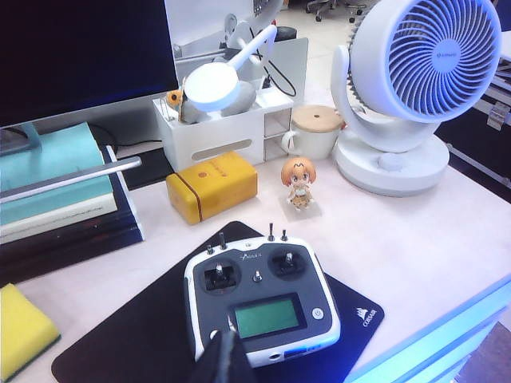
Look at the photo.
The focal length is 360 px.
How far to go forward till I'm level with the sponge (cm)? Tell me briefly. About 22.2cm.
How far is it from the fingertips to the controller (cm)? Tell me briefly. The gap is 35.2cm.
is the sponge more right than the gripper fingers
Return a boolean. False
